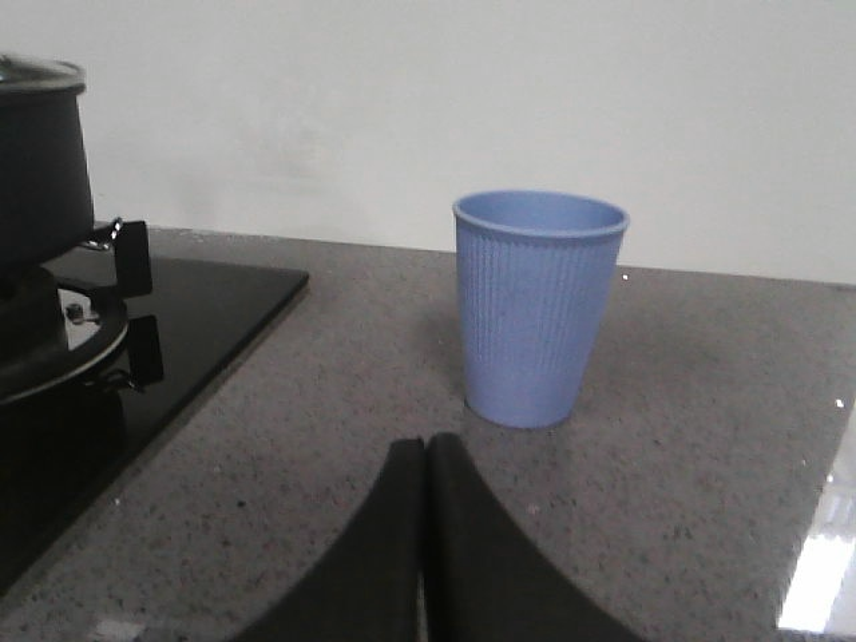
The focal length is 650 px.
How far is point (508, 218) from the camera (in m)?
0.34
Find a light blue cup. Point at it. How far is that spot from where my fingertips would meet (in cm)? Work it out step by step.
Where the fingertips would meet: at (436, 485), depth ≈ 11.7 cm
Light blue cup: at (538, 308), depth ≈ 28.8 cm
Forward = object depth − fingertip depth = 28.8 − 11.7 = 17.1 cm
Right of the fingertips ≈ 4.6 cm
Down from the fingertips ≈ -3.1 cm
Total distance = √(forward² + right² + down²) = √(17.1² + 4.6² + (-3.1)²) = 18.0 cm
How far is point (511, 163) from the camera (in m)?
0.55
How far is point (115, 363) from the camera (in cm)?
35.7
